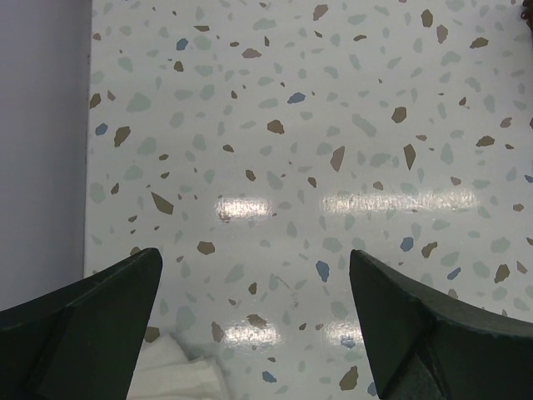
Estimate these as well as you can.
To line the gripper up with the white cloth near (165, 375), it needs to move 9.3 cm left.
